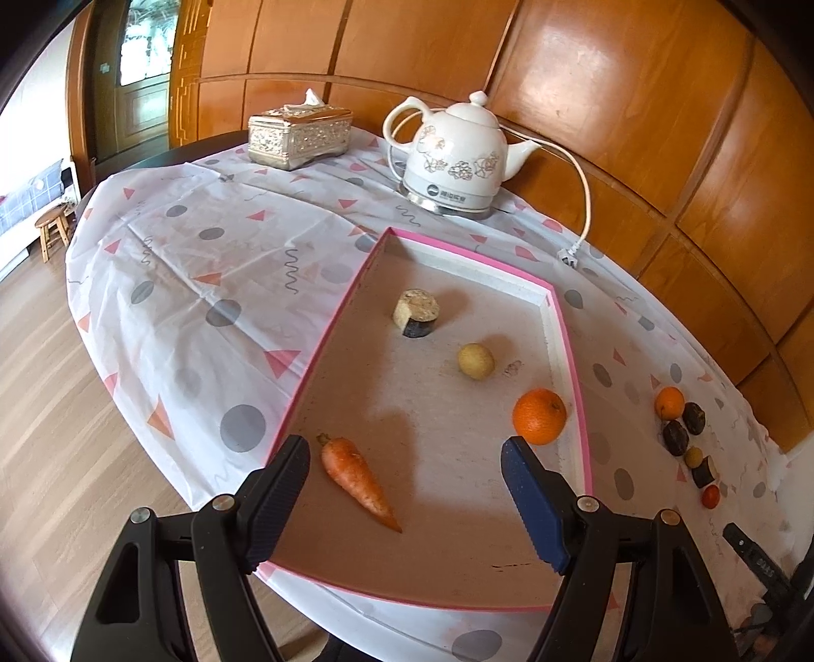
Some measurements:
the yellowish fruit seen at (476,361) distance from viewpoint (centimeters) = 21.7
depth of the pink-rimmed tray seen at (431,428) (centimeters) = 19.6
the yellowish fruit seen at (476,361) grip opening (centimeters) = 2.8
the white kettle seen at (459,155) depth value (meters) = 0.348
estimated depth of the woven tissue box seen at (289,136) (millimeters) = 380
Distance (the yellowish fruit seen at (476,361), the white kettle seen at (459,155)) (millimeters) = 299
